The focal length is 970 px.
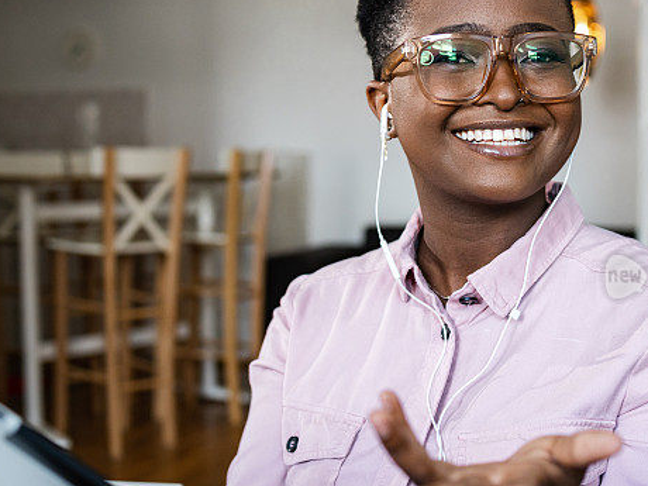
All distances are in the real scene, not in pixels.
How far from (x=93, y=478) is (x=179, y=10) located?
5131 mm

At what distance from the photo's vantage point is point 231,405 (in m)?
4.22

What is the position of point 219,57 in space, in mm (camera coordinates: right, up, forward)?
(-581, 1030, 5442)

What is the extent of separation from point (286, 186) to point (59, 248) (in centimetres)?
161

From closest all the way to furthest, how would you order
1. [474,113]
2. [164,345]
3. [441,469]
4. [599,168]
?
[441,469] → [474,113] → [164,345] → [599,168]

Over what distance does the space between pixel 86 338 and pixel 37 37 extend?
2596 millimetres

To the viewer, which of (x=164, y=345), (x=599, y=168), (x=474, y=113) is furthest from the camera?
(x=599, y=168)

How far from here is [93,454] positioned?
3.68 m

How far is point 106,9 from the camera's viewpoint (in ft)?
18.6

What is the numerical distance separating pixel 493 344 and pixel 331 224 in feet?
14.1

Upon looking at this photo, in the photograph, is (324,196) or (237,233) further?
(324,196)

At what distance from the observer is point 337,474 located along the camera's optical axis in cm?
100

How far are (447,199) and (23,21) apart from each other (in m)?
5.36

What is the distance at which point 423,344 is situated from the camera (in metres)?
1.02

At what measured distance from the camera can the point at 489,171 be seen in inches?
37.9

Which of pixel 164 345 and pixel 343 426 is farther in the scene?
pixel 164 345

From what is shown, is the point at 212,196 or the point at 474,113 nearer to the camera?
the point at 474,113

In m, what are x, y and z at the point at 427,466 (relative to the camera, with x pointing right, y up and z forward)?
(0.06, -0.12, 0.53)

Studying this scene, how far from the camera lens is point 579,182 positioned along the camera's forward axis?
15.1 feet

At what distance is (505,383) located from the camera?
3.09ft

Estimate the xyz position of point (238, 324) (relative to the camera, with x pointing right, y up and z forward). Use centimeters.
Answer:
(-47, -46, 541)

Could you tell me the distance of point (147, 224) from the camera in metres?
3.71

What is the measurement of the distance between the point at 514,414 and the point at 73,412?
3759mm
